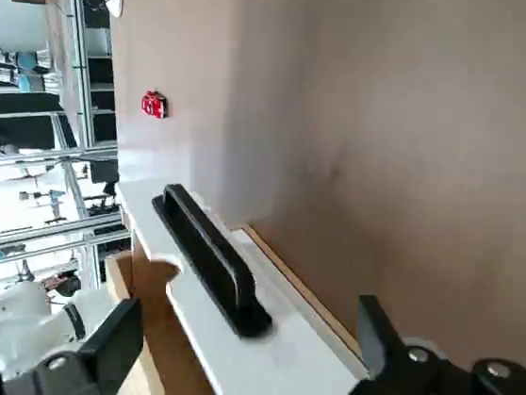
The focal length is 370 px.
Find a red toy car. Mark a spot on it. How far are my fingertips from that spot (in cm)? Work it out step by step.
Where the fingertips would meet: pixel (252, 298), depth ≈ 15.6 cm
Red toy car: pixel (153, 102), depth ≈ 83.7 cm
Forward = object depth − fingertip depth = 83.7 − 15.6 = 68.1 cm
Right of the fingertips ≈ -26.6 cm
Down from the fingertips ≈ -21.1 cm
Distance = √(forward² + right² + down²) = √(68.1² + (-26.6)² + (-21.1)²) = 76.1 cm
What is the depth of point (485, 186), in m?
0.255
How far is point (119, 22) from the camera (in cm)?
109.7
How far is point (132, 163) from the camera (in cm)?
122.3
